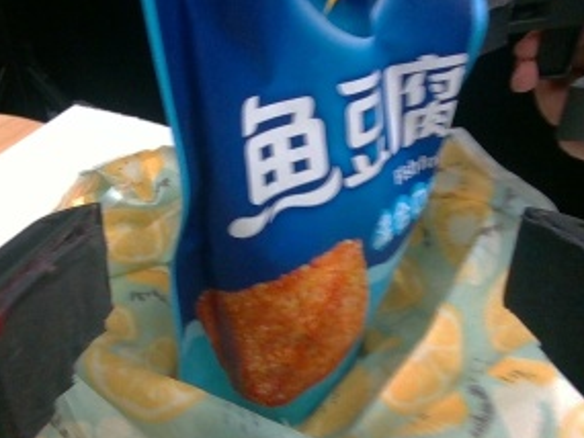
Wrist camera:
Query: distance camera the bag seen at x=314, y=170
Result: 14.0 centimetres
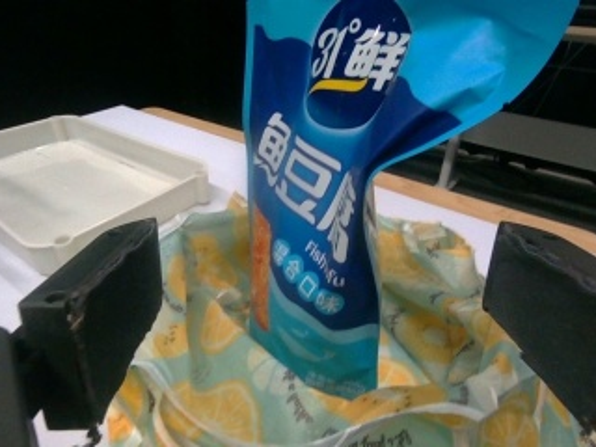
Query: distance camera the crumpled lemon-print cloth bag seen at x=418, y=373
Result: 28.3 centimetres
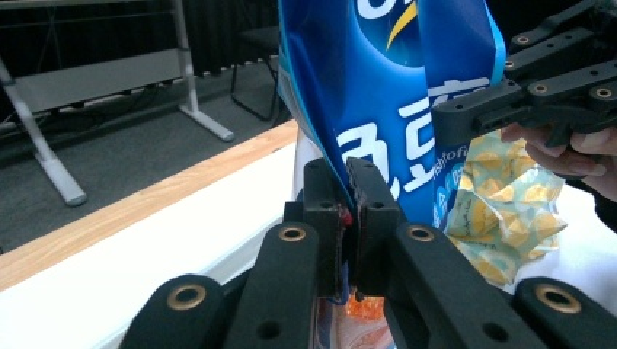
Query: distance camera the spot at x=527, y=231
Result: 34.8 centimetres
